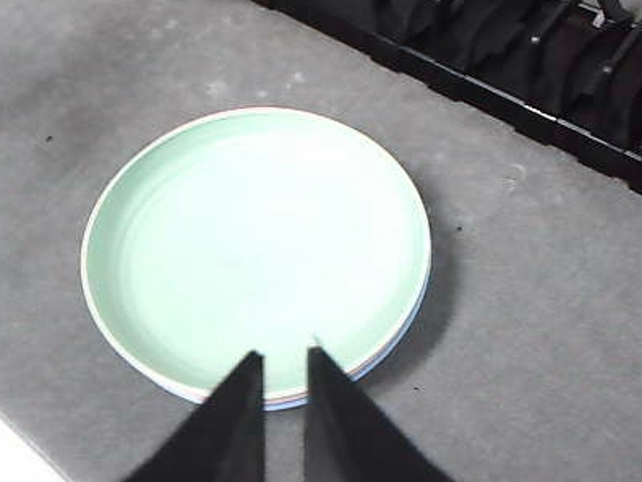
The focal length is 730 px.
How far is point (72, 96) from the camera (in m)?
0.561
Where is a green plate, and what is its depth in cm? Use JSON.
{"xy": [263, 229], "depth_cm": 46.2}
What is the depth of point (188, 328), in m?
0.429
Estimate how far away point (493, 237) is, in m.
0.450
